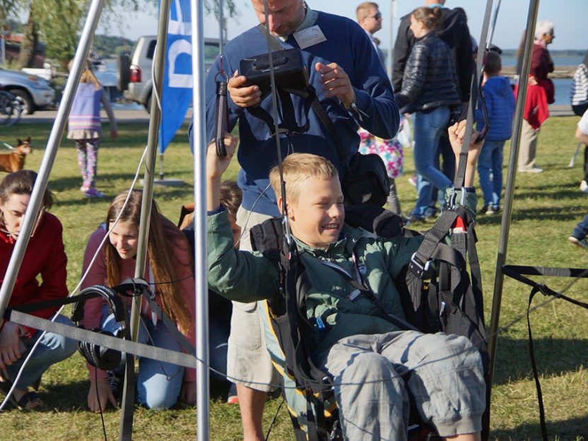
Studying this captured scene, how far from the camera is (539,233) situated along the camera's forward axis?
6.14m

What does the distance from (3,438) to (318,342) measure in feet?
4.90

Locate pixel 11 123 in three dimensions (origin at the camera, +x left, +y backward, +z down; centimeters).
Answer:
(549, -1498, -189)

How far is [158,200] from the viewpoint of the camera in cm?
784

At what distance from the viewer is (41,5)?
1861 cm

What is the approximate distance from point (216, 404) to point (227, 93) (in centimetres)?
161

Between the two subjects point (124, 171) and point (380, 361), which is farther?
point (124, 171)

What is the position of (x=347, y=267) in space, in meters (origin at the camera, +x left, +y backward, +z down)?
(-0.16, -2.34, 0.14)

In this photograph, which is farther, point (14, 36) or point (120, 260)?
point (14, 36)

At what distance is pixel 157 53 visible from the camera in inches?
91.2

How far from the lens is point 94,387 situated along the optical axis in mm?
3239

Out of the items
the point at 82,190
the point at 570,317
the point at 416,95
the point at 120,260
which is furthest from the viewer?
the point at 82,190

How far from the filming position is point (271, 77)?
7.04ft

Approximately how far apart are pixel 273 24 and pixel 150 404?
169 centimetres

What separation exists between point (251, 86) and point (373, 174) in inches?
22.7

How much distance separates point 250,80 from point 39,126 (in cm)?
1395

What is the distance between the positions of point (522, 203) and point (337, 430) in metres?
5.77

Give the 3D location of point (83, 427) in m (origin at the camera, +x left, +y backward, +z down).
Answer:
(0.84, -3.07, 0.83)

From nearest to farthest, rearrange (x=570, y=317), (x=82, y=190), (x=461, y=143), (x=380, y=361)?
(x=380, y=361)
(x=461, y=143)
(x=570, y=317)
(x=82, y=190)

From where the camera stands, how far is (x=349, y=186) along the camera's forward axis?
102 inches

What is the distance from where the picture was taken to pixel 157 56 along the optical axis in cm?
233

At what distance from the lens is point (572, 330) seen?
3986 mm

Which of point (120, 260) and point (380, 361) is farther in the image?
point (120, 260)
